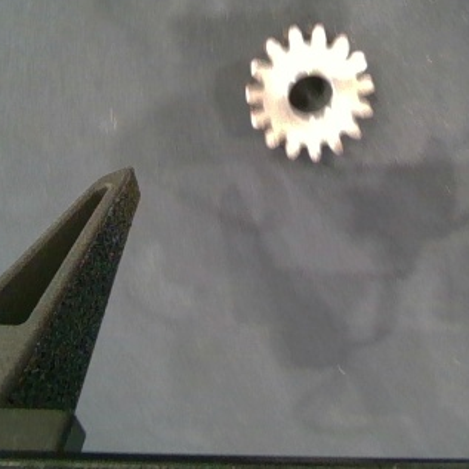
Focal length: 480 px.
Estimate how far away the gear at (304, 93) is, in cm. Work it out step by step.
Physical size ≈ 4.0 cm
Edges: (252, 110), (365, 74)
Size in pixels = √((365 - 252)² + (110 - 74)²) = 119 px
Distance from the camera = focal length · physical size / size in pixels = 480 · 4.0 / 119 = 16.1 cm
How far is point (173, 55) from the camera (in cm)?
17.4
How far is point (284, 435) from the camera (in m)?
0.240
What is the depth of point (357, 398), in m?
0.237
